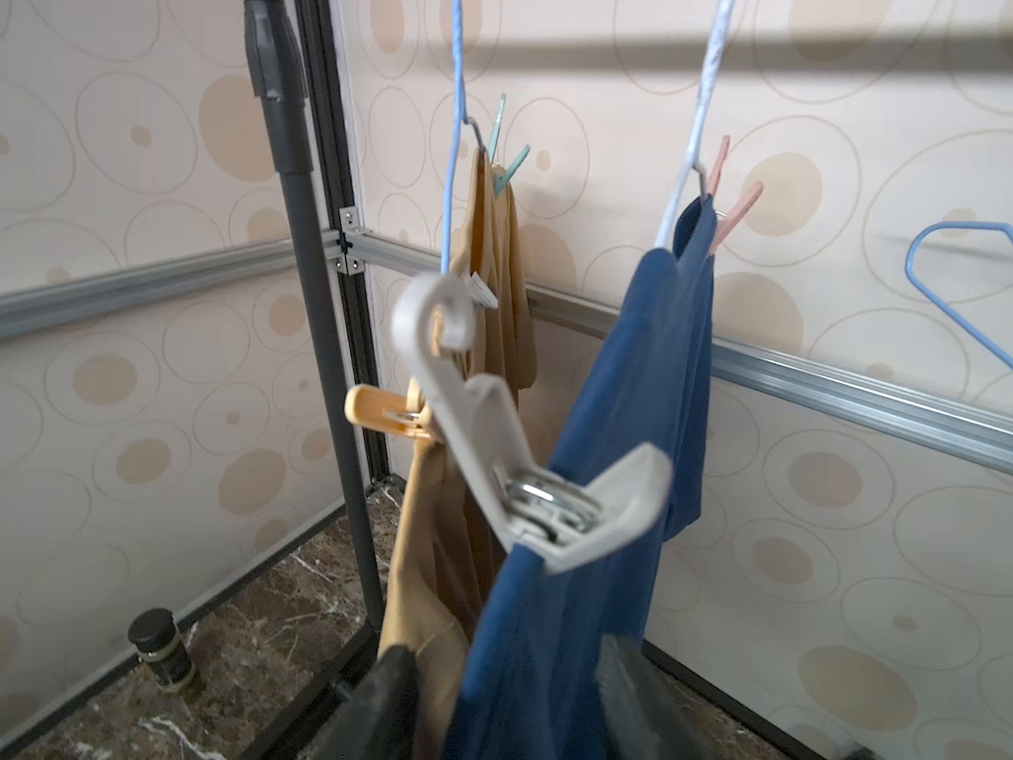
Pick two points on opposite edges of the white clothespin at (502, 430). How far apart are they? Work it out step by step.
Physical size: about 5.4 cm
Edge pixels: (392, 337), (631, 540)
Size in the image = sqrt((631 - 392)^2 + (540 - 337)^2) = 314 px
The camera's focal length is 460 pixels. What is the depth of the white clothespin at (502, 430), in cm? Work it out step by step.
Distance = focal length * physical size / size in the image = 460 * 5.4 / 314 = 7.9 cm
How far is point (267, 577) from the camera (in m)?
0.693
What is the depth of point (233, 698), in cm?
55.7
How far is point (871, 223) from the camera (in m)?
0.337
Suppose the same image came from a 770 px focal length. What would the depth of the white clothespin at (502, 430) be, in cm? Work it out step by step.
Distance = focal length * physical size / size in the image = 770 * 5.4 / 314 = 13.2 cm
